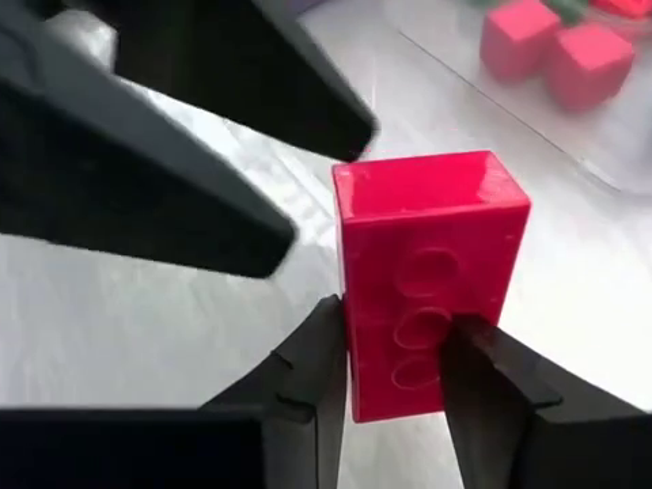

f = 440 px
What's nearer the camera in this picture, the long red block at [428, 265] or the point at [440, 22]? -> The long red block at [428, 265].
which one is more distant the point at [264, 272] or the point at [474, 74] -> The point at [474, 74].
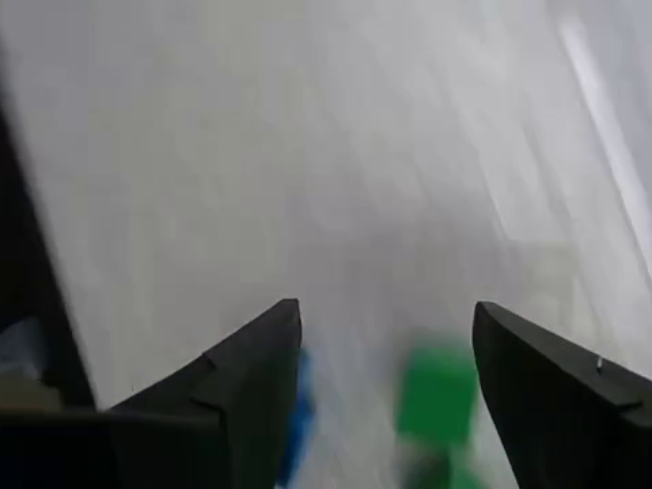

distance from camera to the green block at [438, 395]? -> 17.1cm.
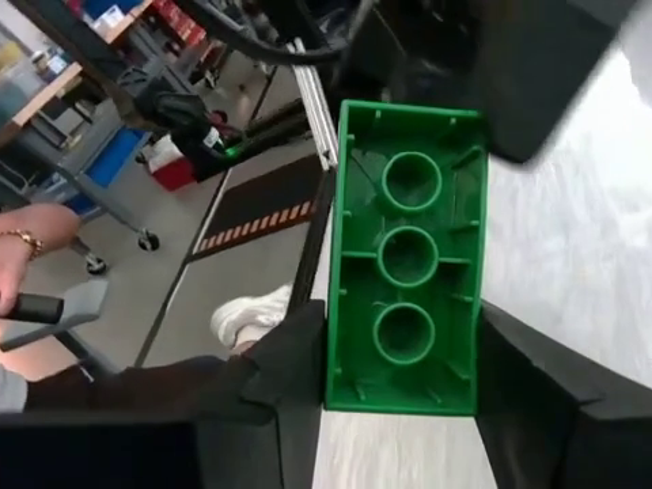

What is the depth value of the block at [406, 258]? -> 10.0cm.
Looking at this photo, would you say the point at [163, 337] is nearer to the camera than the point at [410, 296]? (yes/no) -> No.
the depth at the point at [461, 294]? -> 9.7cm.
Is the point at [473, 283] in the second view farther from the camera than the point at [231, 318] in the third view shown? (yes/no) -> No.
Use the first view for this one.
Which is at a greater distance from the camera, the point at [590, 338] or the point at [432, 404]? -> The point at [590, 338].
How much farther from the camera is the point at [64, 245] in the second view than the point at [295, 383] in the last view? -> 18.1cm.
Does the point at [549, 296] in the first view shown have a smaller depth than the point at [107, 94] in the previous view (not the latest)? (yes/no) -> Yes.
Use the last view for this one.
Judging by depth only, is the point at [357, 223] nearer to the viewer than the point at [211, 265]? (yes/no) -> Yes.
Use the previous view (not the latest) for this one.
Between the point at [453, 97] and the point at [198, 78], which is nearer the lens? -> The point at [453, 97].
